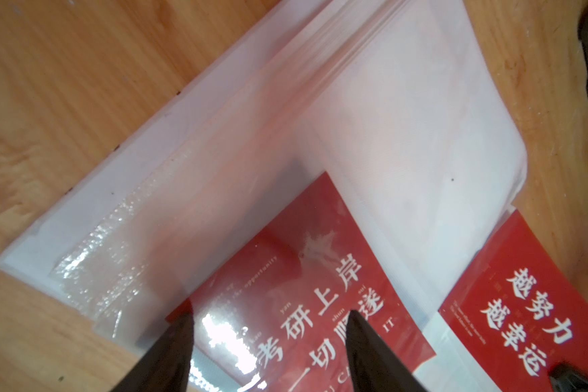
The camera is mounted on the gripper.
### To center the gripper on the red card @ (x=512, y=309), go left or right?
Right

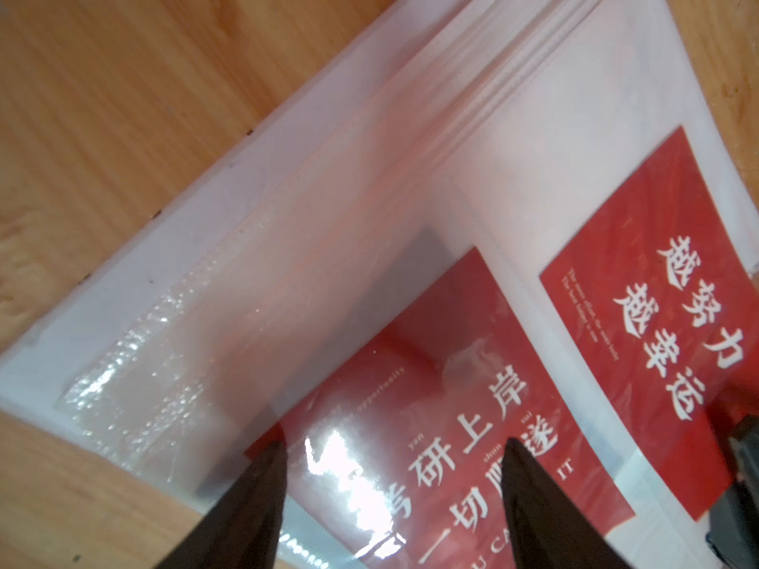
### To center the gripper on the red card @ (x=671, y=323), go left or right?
Right

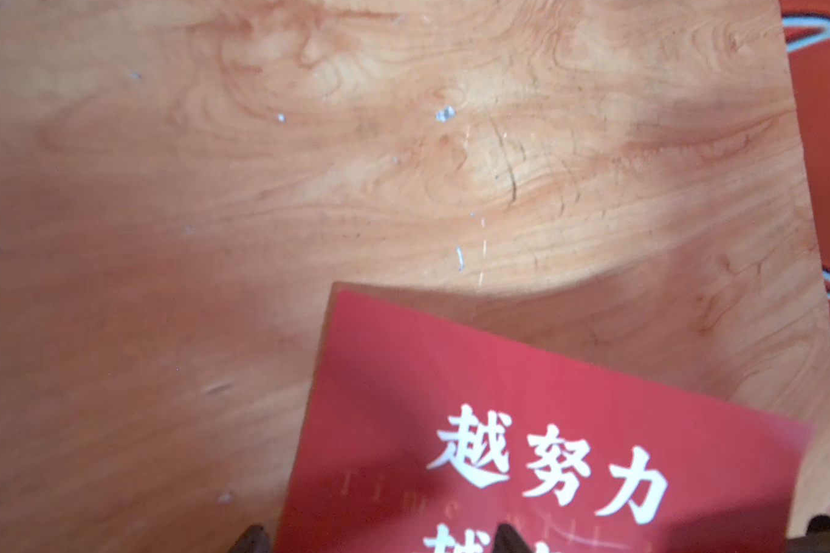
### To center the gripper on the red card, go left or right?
Right

